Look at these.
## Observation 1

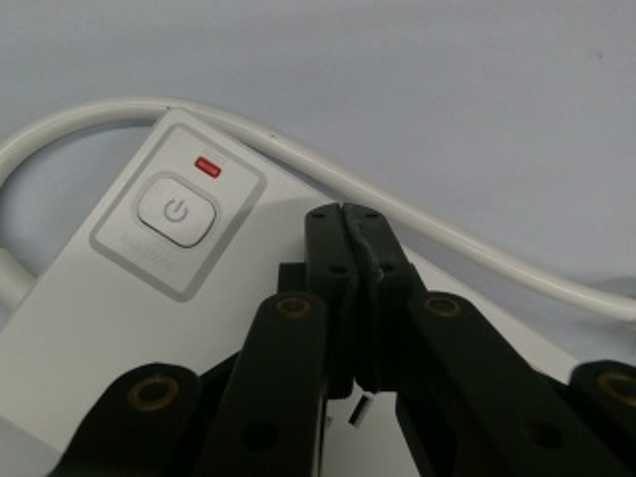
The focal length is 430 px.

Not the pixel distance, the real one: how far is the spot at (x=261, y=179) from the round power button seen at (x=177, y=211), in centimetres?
About 2.2 centimeters

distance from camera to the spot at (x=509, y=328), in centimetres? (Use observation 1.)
About 11.4 centimeters

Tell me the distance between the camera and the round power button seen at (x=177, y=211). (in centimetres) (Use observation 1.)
About 10.5 centimeters

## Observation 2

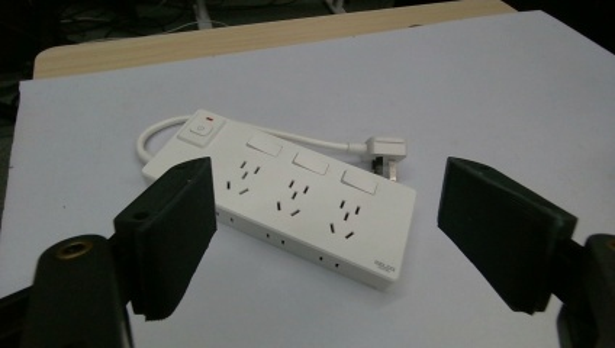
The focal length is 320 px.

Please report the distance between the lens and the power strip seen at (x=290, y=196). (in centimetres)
About 24.9 centimeters

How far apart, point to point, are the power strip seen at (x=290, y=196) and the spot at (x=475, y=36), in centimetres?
About 42.4 centimeters

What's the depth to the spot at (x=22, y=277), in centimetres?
About 21.4 centimeters

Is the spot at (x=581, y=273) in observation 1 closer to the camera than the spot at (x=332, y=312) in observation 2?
Yes

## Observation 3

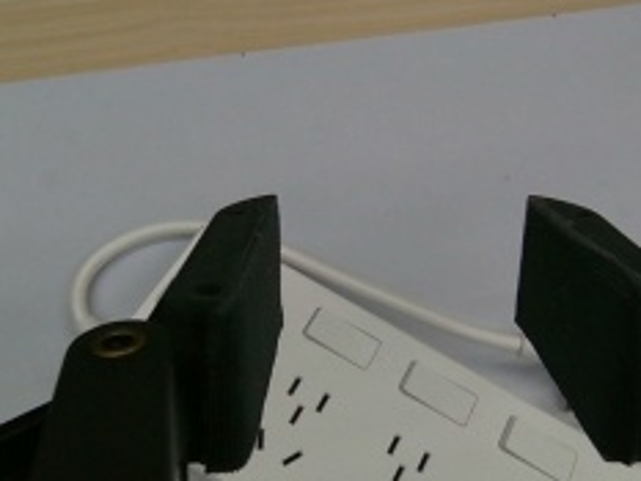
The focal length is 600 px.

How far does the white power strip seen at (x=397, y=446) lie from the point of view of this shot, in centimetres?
About 22.4 centimeters

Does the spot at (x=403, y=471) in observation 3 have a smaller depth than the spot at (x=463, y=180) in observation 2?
No

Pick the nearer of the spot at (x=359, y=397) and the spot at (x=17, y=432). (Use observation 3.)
The spot at (x=17, y=432)

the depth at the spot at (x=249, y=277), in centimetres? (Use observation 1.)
About 10.7 centimeters

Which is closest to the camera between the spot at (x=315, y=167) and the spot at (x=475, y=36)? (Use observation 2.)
The spot at (x=315, y=167)

